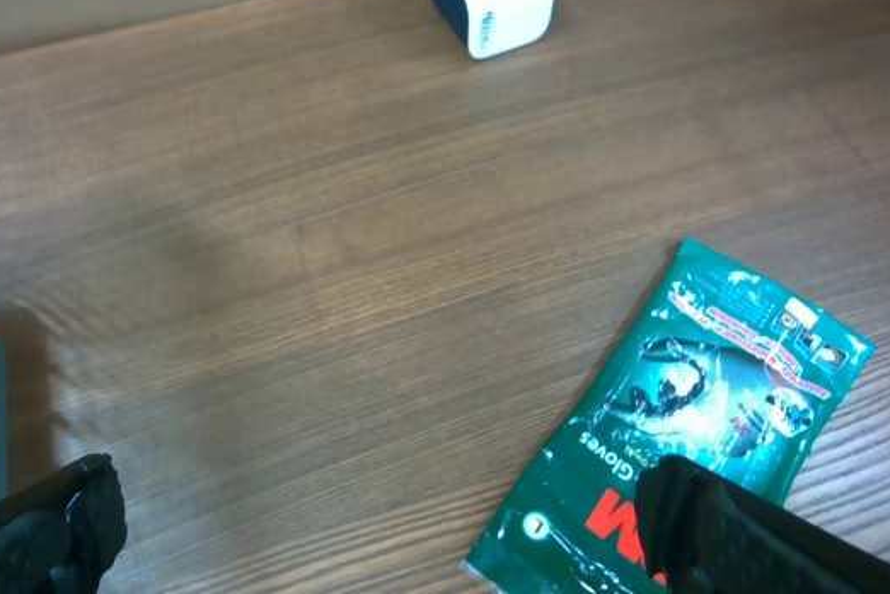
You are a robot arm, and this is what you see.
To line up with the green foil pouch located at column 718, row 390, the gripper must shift right.
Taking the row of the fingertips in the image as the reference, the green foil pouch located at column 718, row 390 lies above it.
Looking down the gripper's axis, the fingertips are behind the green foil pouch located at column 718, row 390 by 0.23 metres.
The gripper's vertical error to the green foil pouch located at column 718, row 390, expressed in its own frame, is 0.15 metres down.
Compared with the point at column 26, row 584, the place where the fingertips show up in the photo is higher.
